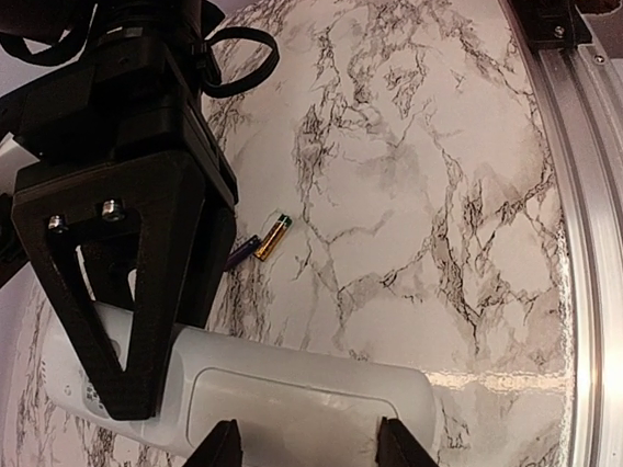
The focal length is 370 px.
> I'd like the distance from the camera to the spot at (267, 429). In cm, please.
9.4cm.
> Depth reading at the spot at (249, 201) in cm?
34.5cm.
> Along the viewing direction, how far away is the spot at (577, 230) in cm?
20.9cm.
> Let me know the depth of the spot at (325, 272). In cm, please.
28.0cm.
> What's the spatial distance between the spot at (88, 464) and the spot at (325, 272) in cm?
33.7cm.
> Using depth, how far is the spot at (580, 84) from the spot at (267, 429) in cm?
34.5cm.
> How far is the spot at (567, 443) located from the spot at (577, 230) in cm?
13.9cm.
